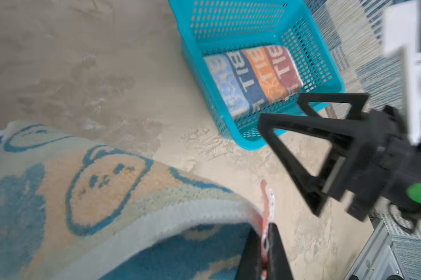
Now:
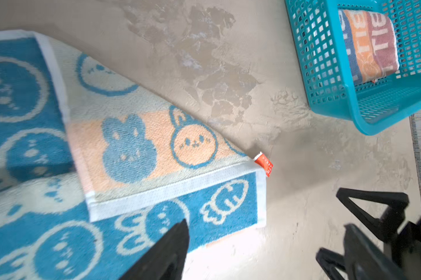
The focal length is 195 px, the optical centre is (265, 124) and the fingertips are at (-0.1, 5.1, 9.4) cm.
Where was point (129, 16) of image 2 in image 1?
[23, 100]
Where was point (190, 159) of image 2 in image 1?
[91, 212]
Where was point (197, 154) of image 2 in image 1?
[103, 201]
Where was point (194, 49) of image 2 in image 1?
[94, 113]
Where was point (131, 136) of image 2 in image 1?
[20, 195]
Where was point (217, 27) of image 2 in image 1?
[117, 90]
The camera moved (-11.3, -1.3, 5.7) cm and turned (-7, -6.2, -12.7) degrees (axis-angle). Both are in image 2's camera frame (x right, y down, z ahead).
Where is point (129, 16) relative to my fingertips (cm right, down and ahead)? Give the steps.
In image 1: (23, 100)
Lens distortion: small
Corrected for the turn = (23, 100) rotated by (7, 6.2, 12.7) degrees = (75, 33)
Disparity in x = 75 - 129 = -54 px
Pixels from centre = 75 - 265 = -190 px
Depth = (focal length × move right - pixels from centre × move ahead) / disparity = (195 × (-11.3) - (-190) × 5.7) / (-54) = (-2203.5 - (-1083)) / (-54) = -1120.5 / (-54) = 20.8 cm
Right of the camera ≈ -14.5 cm
Down from the camera ≈ -10.9 cm
Offset = (right, down, depth) - fingertips = (-14.5, -10.9, 20.8) - (-0.1, 5.1, 9.4) = (-14.4, -16.0, 11.4) cm
Is that point where the fingertips would close? no
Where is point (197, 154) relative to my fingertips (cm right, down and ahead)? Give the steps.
In image 1: (103, 201)
Lens distortion: small
Corrected for the turn = (103, 201) rotated by (7, 6.2, 12.7) degrees = (131, 139)
Disparity in x = 131 - 197 = -66 px
Pixels from centre = 131 - 265 = -134 px
Depth = (focal length × move right - pixels from centre × move ahead) / disparity = (195 × (-11.3) - (-134) × 5.7) / (-66) = (-2203.5 - (-763.8)) / (-66) = -1439.7 / (-66) = 21.8 cm
Right of the camera ≈ -7.6 cm
Down from the camera ≈ 3.1 cm
Offset = (right, down, depth) - fingertips = (-7.6, 3.1, 21.8) - (-0.1, 5.1, 9.4) = (-7.5, -2.0, 12.4) cm
Is that point where the fingertips would close? no
